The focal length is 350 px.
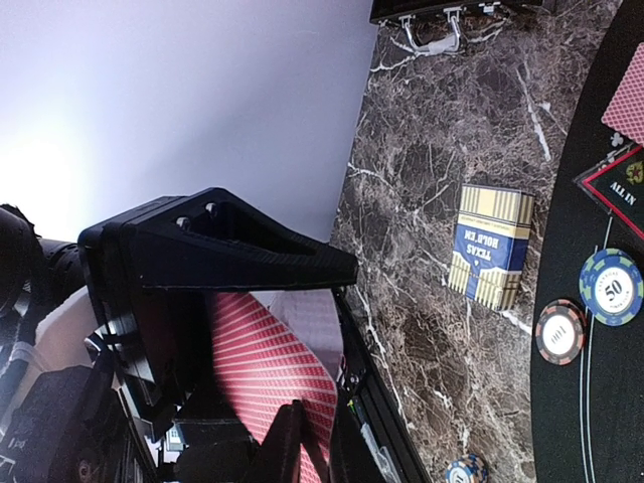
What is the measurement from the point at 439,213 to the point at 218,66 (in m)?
0.403

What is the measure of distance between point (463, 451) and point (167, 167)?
23.06 inches

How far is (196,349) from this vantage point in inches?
6.18

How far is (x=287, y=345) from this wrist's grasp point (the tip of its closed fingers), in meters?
0.024

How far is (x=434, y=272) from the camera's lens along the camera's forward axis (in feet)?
1.100

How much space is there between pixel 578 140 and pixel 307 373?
0.726 feet

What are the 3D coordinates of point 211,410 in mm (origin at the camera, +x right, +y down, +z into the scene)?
(-45, 74, 136)

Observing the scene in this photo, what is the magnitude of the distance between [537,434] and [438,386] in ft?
0.425

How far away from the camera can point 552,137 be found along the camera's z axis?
7.75 inches

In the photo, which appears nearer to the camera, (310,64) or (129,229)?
(129,229)

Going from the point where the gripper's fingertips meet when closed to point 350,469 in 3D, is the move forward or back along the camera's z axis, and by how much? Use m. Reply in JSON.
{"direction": "back", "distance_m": 0.034}

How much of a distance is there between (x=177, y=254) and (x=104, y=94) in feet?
1.718

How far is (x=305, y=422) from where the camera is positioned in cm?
8.5

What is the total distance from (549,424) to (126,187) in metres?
0.662

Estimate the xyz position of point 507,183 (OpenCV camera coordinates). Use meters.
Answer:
(0.156, -0.047, 0.243)

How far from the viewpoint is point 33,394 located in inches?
2.89

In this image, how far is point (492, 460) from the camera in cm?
22.2

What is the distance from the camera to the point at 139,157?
0.529 meters

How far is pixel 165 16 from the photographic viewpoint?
0.422m

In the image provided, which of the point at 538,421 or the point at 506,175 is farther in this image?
the point at 506,175

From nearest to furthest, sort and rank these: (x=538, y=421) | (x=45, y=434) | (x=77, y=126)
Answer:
1. (x=45, y=434)
2. (x=538, y=421)
3. (x=77, y=126)

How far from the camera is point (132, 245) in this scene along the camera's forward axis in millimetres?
103

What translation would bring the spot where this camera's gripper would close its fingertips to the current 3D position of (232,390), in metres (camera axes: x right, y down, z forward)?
(-0.033, 0.009, 0.036)

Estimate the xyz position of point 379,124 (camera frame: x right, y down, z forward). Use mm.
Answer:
(94, -165, 459)

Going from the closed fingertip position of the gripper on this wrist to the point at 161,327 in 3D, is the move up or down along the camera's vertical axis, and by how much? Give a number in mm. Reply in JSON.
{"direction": "up", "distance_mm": 18}

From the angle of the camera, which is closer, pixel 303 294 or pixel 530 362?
pixel 303 294

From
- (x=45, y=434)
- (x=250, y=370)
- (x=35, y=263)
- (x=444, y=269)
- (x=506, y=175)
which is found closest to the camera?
(x=45, y=434)
